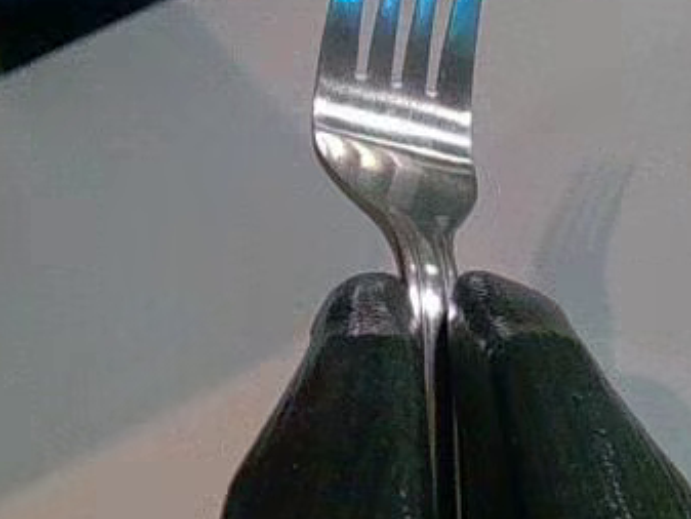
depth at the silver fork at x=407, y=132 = 12 centimetres
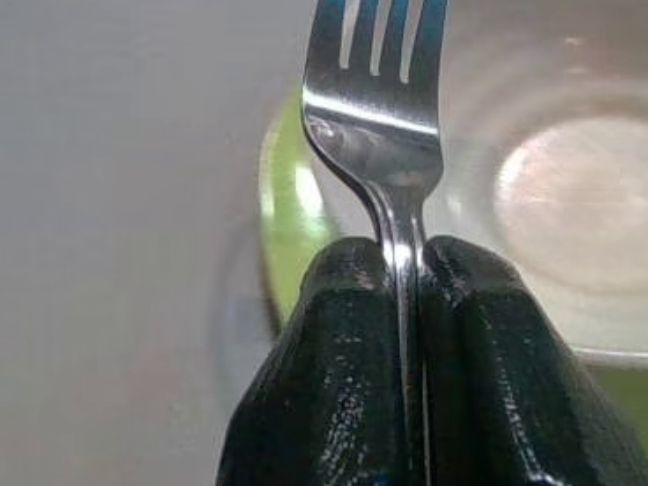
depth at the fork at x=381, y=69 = 13 centimetres
